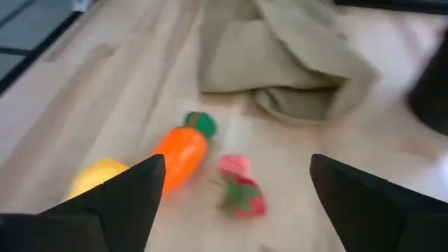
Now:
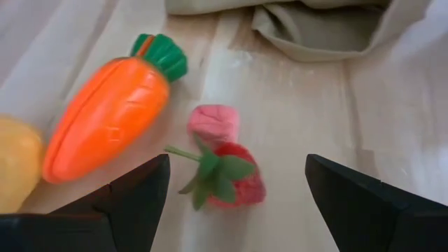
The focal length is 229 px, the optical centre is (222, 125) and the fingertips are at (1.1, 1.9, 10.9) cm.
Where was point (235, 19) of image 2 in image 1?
[243, 96]
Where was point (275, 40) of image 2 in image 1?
[271, 111]
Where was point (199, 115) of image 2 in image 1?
[225, 160]
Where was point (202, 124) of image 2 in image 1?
[227, 166]
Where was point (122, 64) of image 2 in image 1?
[182, 132]
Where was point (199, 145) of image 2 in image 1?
[227, 179]
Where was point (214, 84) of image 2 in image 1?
[233, 140]
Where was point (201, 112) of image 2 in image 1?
[226, 158]
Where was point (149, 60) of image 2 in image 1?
[196, 128]
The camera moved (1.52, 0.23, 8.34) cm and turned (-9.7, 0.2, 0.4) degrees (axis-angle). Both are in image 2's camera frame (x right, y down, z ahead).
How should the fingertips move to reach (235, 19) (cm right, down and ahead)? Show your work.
Match in image 1: (243, 96)
Lens distortion: small
Corrected for the turn = (243, 96) rotated by (9.7, -0.2, -0.4) degrees = (243, 55)
Shift in y = 55 − 19 = 36 px
Pixels from centre = 55 − 125 = -70 px
Depth = (focal length × move down − pixels from centre × move ahead) / shift = (229 × 0.23 − (-70) × 8.34) / 36 = (52.67 − (-583.8)) / 36 = 636.47 / 36 = 17.7 cm
Right of the camera = (x − centre x) × depth / focal length = (235 − 222) × 17.7 / 229 = 1.0 cm
Down from the camera = (y − centre y) × depth / focal length = (19 − 125) × 17.7 / 229 = -8.2 cm
From the fingertips = (right, down, depth) − fingertips = (1.0, -8.2, 17.7) − (1.1, 1.9, 10.9) = (-0.1, -10.1, 6.8) cm
Between the fingers? no
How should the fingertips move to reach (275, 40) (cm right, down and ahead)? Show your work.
Match in image 1: (271, 111)
Lens distortion: small
Corrected for the turn = (271, 111) rotated by (9.7, -0.2, -0.4) degrees = (271, 71)
Shift in y = 71 − 40 = 31 px
Pixels from centre = 71 − 125 = -54 px
Depth = (focal length × move down − pixels from centre × move ahead) / shift = (229 × 0.23 − (-54) × 8.34) / 31 = (52.67 − (-450.36)) / 31 = 503.03 / 31 = 16.2 cm
Right of the camera = (x − centre x) × depth / focal length = (275 − 222) × 16.2 / 229 = 3.7 cm
Down from the camera = (y − centre y) × depth / focal length = (40 − 125) × 16.2 / 229 = -6.0 cm
From the fingertips = (right, down, depth) − fingertips = (3.7, -6.0, 16.2) − (1.1, 1.9, 10.9) = (2.6, -7.9, 5.3) cm
Between the fingers? no
